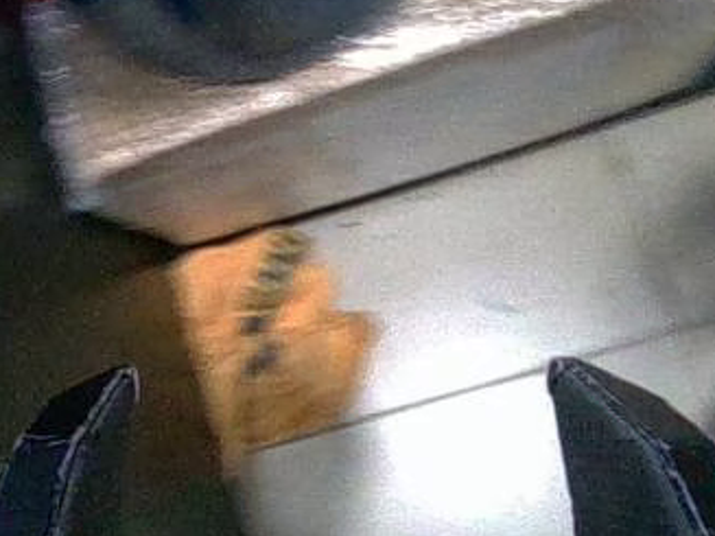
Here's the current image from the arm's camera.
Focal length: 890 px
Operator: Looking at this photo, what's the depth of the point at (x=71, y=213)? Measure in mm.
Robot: Its depth is about 469mm.
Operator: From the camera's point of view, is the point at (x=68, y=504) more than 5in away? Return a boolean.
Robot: false
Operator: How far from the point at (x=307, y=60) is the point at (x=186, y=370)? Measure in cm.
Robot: Roughly 27.7cm.
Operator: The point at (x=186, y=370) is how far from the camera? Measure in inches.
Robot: Somewhere near 24.0in.
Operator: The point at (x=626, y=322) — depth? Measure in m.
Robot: Somewhere near 0.678m.
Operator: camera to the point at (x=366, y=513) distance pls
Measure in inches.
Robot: Approximately 26.0in.
